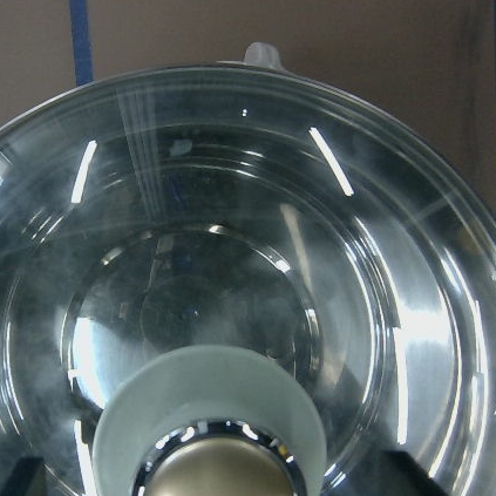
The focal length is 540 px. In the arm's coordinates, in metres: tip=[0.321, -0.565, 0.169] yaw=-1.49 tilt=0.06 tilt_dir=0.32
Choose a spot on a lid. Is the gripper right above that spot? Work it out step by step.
Lid: pixel (371, 280)
Going straight down, the gripper lands at: (208, 466)
Gap right in the image ≈ 0.079 m
Gap up in the image ≈ 0.048 m
Image right, in the arm's axes = (cos(yaw), sin(yaw)) = (cos(-1.49), sin(-1.49)) = (0.081, -0.997)
Image up, in the arm's axes = (-sin(yaw), cos(yaw)) = (0.997, 0.081)
Move = gap right × image right + gap up × image up = 0.079 × (0.081, -0.997) + 0.048 × (0.997, 0.081) = (0.054, -0.075) m
New position = tip + move = (0.321, -0.565) + (0.054, -0.075) = (0.375, -0.640) m
Length of the move = √(0.054² + (-0.075)²) = 0.092 m
Lined up (within 0.02 m)? 0.092 ≥ 0.02, so no
